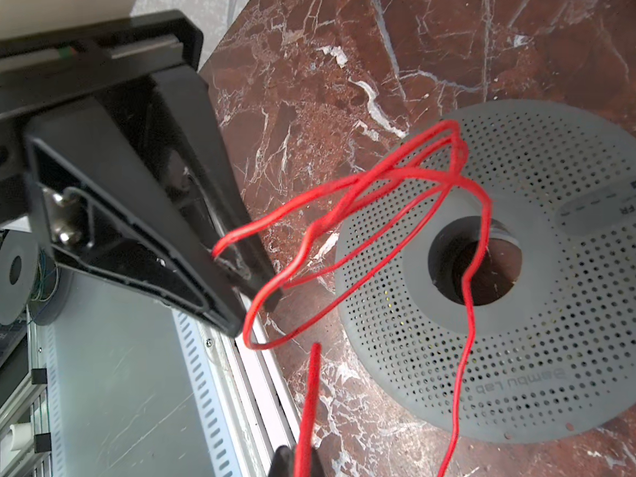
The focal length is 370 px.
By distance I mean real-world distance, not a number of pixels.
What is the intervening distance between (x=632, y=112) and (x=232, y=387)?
0.42m

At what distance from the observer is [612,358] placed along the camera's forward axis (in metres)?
0.20

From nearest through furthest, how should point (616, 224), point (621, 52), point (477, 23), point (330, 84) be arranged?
point (616, 224), point (621, 52), point (477, 23), point (330, 84)

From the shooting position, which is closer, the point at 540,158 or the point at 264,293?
the point at 264,293

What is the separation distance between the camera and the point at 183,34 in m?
0.14

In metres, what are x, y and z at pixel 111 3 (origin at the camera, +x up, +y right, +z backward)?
(0.073, -0.069, -0.120)

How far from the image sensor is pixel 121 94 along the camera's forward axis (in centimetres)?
11.5

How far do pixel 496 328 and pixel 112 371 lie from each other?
0.56 metres

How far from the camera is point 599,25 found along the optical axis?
29.7 cm

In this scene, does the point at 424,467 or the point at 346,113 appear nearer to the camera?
the point at 424,467

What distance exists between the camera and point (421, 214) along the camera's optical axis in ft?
0.88

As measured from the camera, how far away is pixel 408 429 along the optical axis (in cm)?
30.6

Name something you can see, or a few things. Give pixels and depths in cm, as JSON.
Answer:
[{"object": "spool", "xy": [577, 288], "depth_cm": 21.2}]

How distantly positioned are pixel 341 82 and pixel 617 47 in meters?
0.24

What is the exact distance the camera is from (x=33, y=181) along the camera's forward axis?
10.5 centimetres

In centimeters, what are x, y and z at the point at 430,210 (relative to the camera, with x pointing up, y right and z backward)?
(1.7, 7.3, -25.2)

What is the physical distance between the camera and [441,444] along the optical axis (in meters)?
0.29

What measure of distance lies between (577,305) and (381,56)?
0.29m
